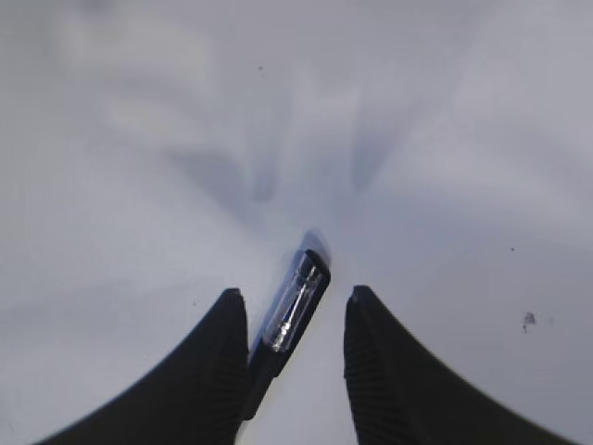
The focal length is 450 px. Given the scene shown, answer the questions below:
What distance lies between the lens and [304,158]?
0.492 feet

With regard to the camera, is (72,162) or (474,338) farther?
(474,338)

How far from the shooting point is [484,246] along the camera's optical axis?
166mm

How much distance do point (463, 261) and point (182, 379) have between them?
0.121m

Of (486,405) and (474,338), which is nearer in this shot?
(486,405)

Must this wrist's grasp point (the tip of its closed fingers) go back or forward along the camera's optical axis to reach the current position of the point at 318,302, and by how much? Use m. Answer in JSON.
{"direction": "forward", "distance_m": 0.039}

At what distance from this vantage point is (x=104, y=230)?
0.152m

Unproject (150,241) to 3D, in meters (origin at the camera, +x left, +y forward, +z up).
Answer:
(0.050, 0.154, -0.012)

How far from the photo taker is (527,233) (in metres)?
0.166

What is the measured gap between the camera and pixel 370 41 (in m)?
0.141

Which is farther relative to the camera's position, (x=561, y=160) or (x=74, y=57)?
(x=561, y=160)

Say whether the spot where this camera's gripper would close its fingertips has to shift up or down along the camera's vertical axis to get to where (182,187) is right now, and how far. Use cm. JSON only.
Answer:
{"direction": "up", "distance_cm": 3.1}

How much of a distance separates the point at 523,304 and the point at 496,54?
9.3cm

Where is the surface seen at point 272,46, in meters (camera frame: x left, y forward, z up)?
(0.008, 0.139, 0.048)

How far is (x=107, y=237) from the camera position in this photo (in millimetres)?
152

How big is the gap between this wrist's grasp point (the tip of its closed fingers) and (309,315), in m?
0.042

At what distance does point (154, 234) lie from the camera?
0.503ft

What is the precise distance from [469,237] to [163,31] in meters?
0.123

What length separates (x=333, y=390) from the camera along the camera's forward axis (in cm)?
17.8

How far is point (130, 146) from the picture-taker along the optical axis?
0.144 metres

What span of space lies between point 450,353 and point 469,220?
5.5 cm

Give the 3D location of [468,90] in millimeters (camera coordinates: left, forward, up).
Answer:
(-55, 148, 37)

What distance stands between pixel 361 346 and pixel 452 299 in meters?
0.088

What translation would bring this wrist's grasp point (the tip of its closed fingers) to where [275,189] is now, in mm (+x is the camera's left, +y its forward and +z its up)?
(7, 31, 30)

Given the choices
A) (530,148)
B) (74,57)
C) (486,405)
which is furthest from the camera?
(530,148)

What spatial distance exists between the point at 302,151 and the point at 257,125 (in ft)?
0.056

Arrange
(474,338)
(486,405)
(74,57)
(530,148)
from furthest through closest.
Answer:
(474,338)
(530,148)
(74,57)
(486,405)
